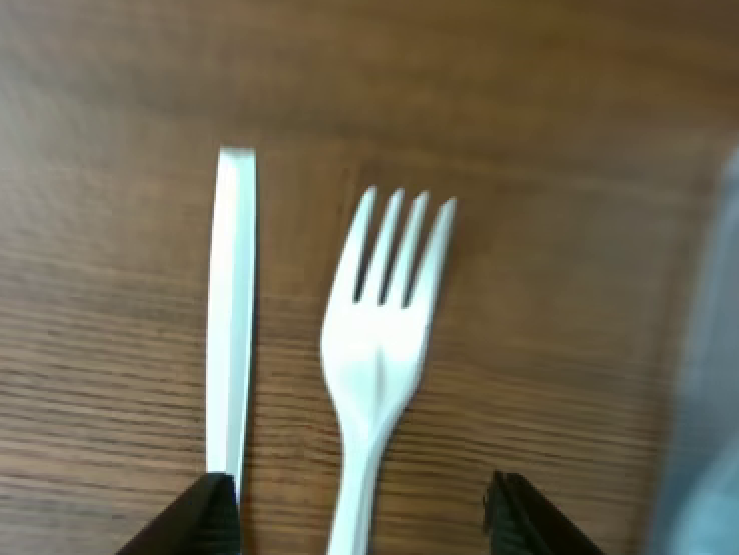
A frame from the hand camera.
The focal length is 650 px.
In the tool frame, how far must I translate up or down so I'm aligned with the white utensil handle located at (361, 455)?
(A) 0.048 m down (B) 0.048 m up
(A)
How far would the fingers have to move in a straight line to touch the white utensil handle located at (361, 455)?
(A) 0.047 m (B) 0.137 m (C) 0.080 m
(C)
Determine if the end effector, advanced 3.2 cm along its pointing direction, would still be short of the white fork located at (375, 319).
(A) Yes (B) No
(A)
